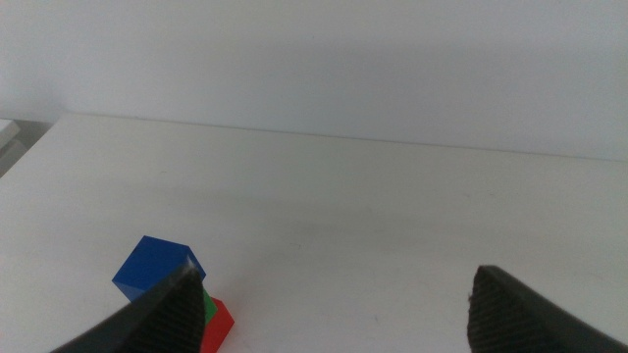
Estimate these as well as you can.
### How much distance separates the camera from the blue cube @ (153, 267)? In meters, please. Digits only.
0.394

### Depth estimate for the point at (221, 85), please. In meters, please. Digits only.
0.698

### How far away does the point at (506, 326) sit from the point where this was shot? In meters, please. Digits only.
0.099

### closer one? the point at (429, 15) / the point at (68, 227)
point at (429, 15)

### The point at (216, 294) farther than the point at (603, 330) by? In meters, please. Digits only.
0.080

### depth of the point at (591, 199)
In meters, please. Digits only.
0.554

